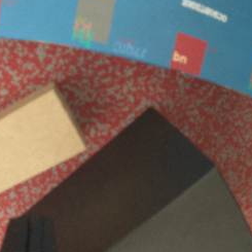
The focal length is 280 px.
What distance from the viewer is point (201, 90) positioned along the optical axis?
0.179m

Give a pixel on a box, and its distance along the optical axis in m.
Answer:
(22, 141), 0.135 m

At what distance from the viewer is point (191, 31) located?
0.141 metres

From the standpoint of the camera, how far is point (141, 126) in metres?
0.161

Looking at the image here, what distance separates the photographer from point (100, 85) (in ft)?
0.531

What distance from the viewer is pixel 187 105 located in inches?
7.07
